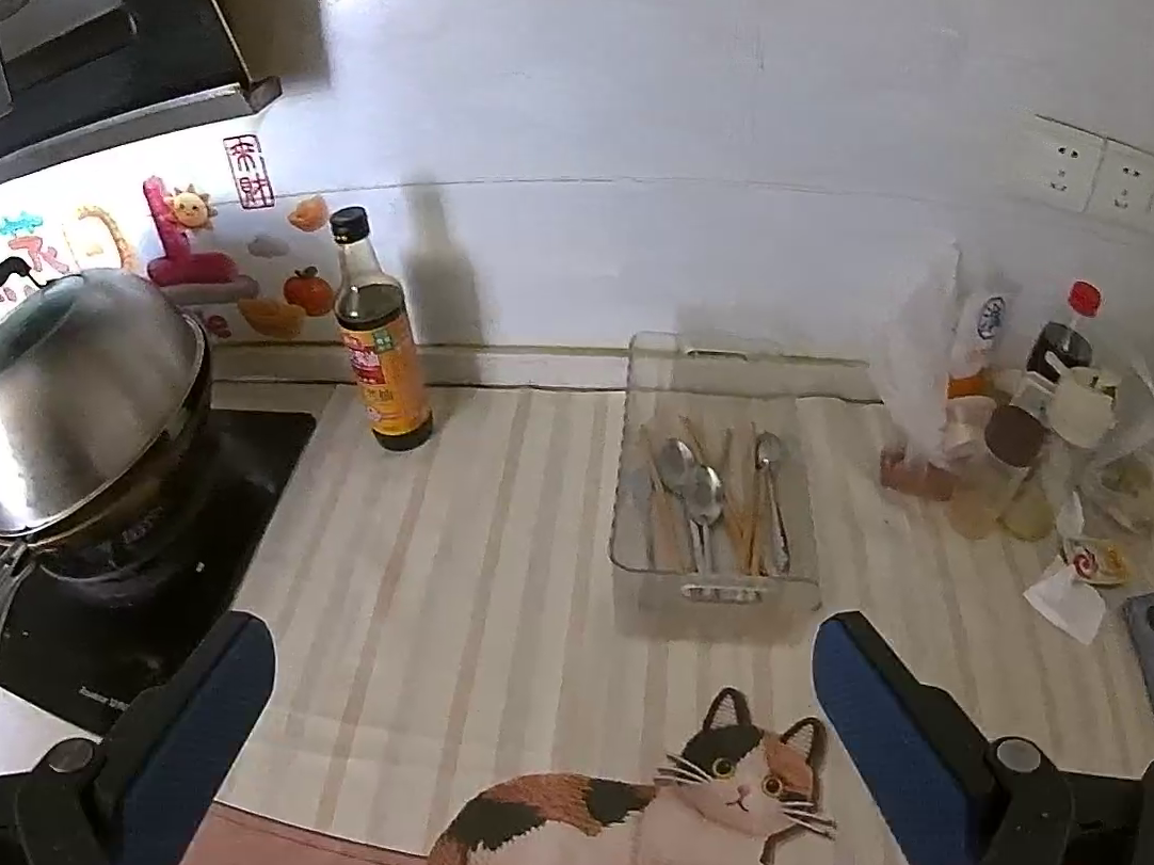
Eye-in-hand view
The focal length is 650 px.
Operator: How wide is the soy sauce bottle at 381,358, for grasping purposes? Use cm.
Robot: 6.2
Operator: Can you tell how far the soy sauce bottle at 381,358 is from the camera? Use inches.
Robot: 21.7
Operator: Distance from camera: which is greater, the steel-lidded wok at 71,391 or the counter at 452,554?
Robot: counter
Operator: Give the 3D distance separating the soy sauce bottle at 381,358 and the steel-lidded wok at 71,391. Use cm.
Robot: 26.7
